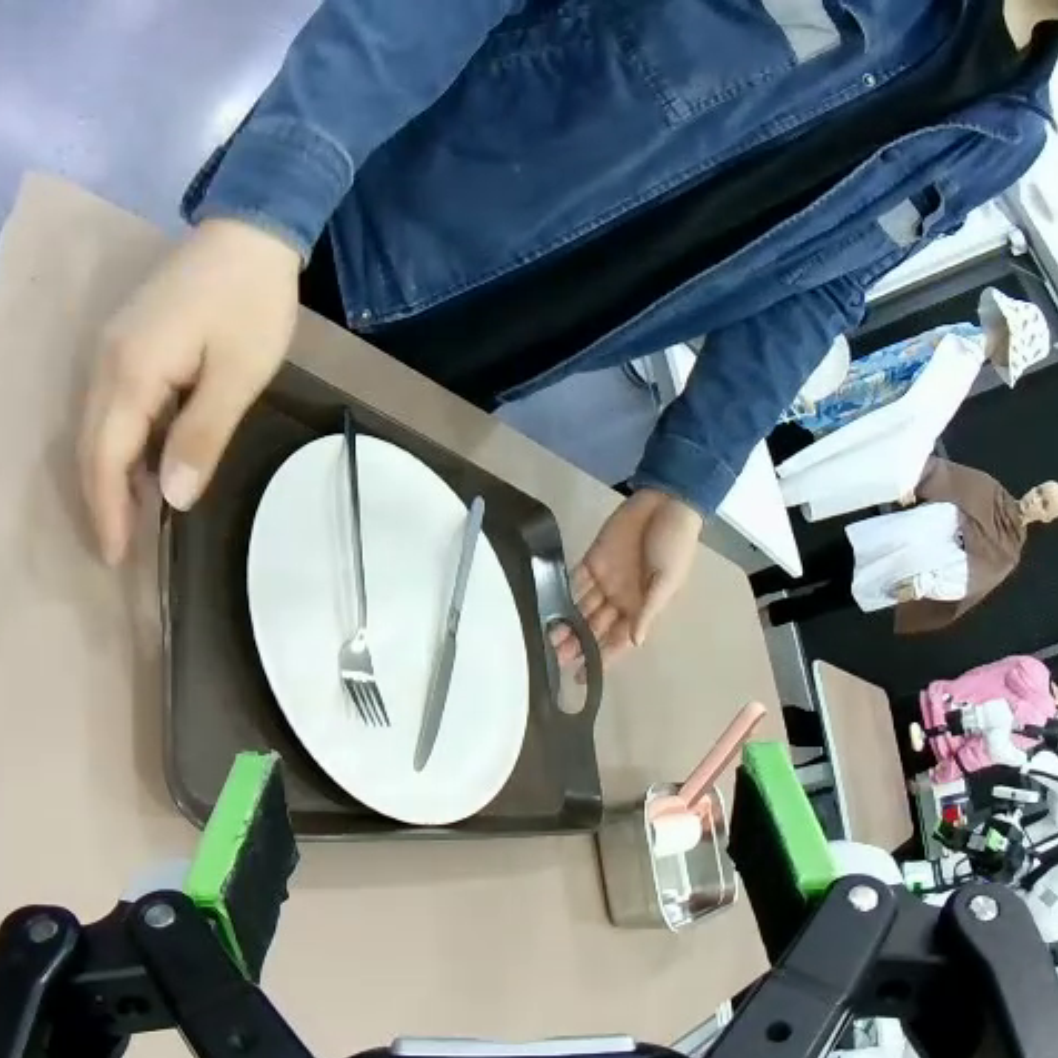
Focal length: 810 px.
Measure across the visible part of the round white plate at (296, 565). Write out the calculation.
Real span ≈ 24.8 cm
Opposite edges: (319, 441), (456, 819)
Apparent span = √((456 − 319)² + (819 − 441)²) = 402 px
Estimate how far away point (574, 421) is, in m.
2.956
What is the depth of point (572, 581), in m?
0.731
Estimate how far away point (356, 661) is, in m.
0.465
